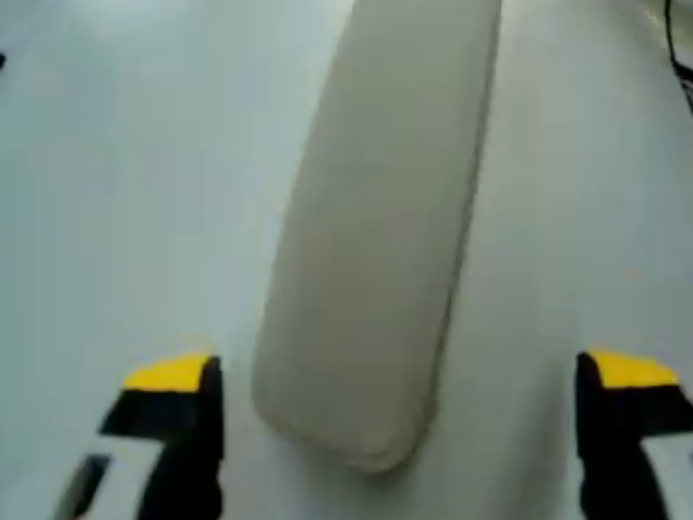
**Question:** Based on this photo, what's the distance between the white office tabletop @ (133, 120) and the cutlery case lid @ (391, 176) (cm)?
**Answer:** Estimated: 16.5 centimetres.

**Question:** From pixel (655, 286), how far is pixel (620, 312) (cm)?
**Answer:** Approximately 2.7 centimetres.

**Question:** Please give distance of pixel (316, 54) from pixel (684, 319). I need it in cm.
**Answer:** I'd say 24.3 centimetres.

